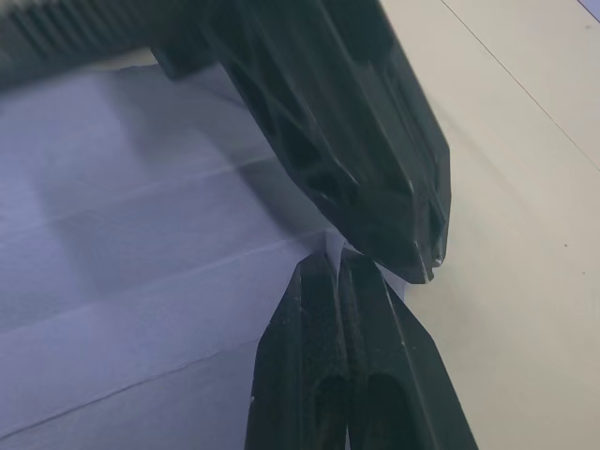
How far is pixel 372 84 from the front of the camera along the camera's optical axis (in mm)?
65

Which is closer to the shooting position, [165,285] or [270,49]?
[270,49]

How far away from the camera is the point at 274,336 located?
0.07 meters

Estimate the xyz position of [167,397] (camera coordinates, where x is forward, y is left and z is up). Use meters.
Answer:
(0.080, 0.029, -0.039)

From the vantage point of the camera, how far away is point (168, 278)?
0.09 metres

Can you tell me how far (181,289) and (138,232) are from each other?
19 mm

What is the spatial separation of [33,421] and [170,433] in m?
0.03

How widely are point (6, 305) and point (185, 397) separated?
46mm

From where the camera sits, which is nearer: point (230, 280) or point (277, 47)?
point (277, 47)

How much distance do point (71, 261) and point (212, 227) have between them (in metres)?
0.04

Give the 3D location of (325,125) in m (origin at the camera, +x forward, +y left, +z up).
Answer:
(0.066, -0.005, 0.017)

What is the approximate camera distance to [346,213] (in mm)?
75

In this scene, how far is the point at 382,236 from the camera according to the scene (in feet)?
0.25

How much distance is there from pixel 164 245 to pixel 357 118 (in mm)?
59

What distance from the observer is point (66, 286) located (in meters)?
0.09

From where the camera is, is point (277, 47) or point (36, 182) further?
point (36, 182)

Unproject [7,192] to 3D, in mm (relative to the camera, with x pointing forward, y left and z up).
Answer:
(94, 76, 8)

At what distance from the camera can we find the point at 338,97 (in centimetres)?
6.5

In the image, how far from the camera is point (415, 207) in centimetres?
7.0

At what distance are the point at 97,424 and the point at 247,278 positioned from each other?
4.4 cm

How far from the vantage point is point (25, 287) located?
0.09 metres
